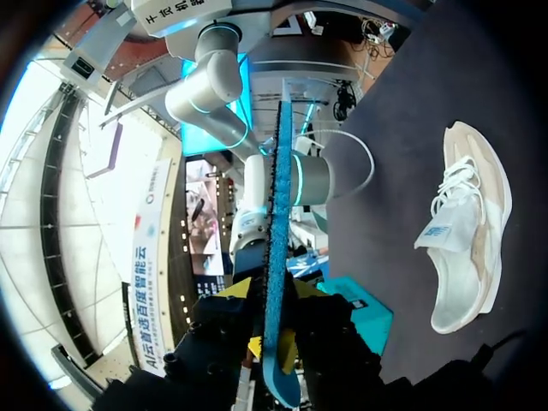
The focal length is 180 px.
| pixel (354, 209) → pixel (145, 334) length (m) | 7.469 |
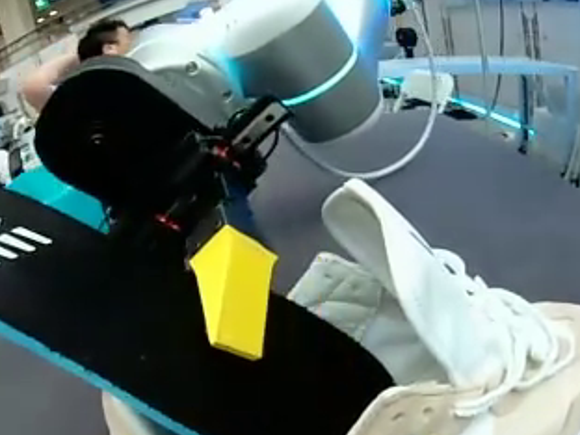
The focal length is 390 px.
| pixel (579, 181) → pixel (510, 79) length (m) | 2.087 |
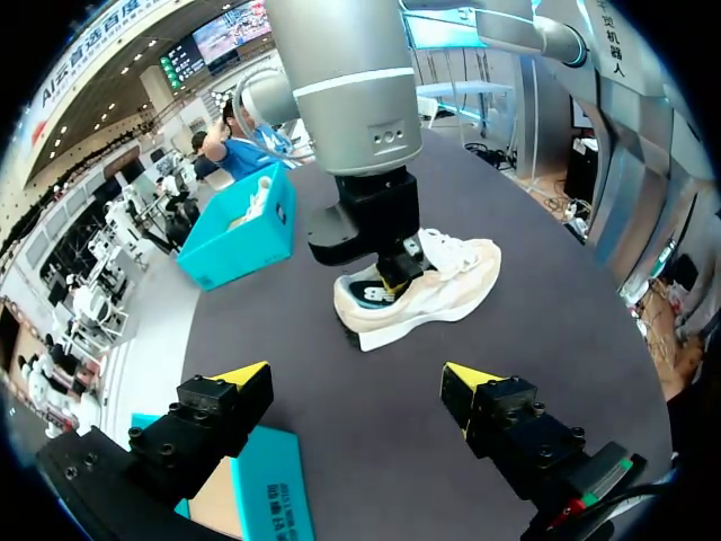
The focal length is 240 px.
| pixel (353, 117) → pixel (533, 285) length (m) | 0.395 |
